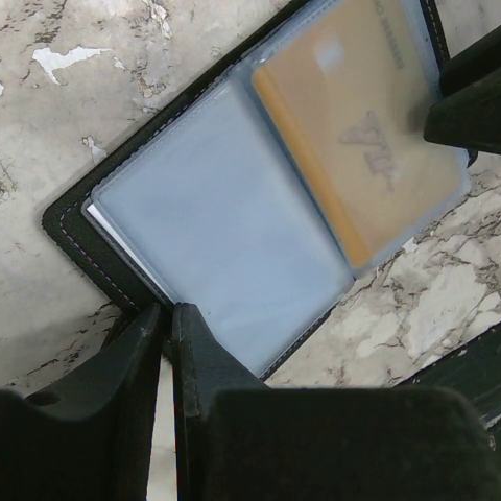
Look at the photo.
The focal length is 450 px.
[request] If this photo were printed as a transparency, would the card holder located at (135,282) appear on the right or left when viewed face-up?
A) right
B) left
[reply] B
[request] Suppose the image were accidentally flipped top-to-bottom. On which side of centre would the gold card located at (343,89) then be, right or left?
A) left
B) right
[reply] B
